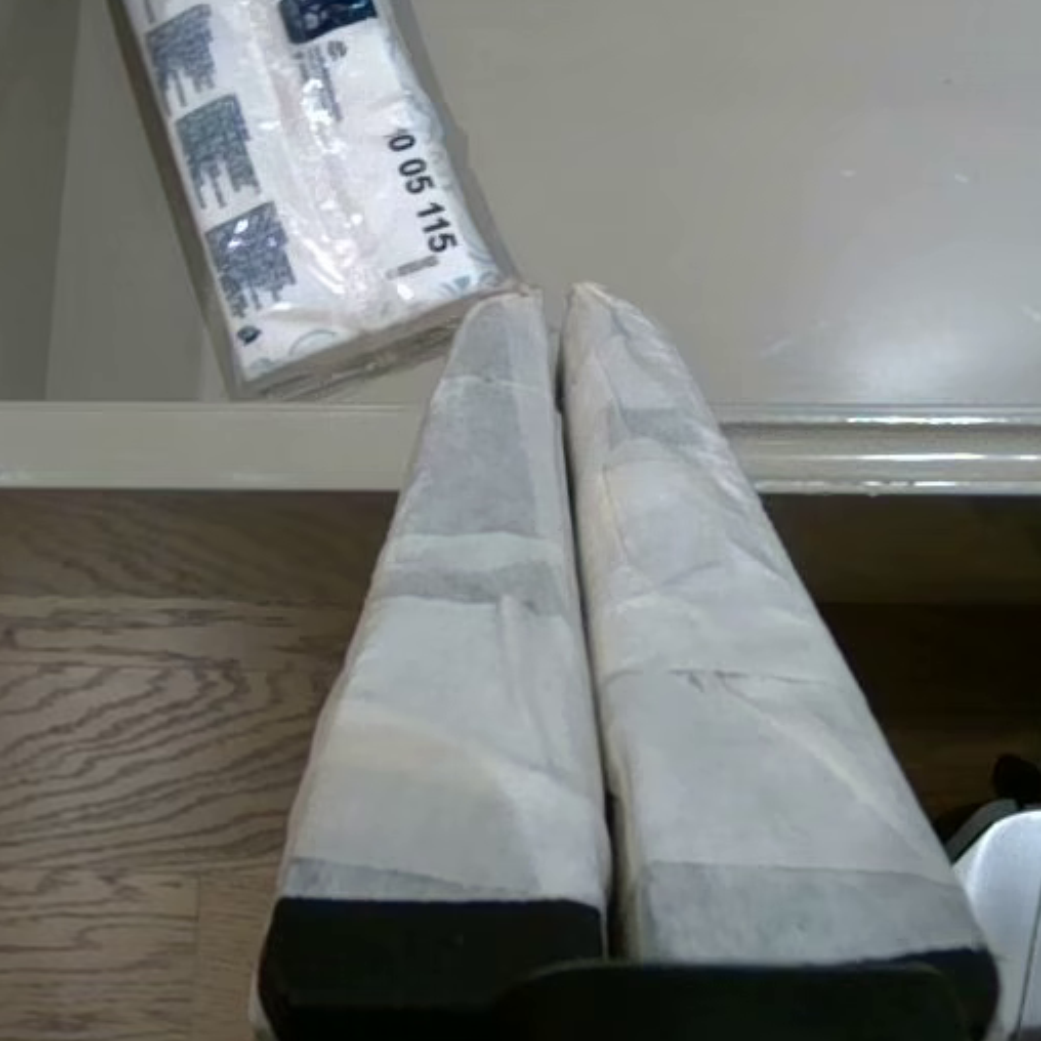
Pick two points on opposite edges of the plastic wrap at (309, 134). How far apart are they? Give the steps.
True size ≈ 10.0 cm
Endpoints: (175, 179), (427, 95)
Size in the image = √((427 − 175)² + (179 − 95)²) = 266 px
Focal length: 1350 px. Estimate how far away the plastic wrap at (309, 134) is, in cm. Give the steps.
Distance from the camera = focal length × true size ÷ size in the image = 1350 × 10.0 ÷ 266 = 50.8 cm
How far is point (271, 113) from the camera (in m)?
0.505
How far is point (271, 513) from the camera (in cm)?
32.9
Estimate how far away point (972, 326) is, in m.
0.512
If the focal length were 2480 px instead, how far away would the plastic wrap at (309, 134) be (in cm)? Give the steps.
Distance from the camera = focal length × true size ÷ size in the image = 2480 × 10.0 ÷ 266 = 93.2 cm
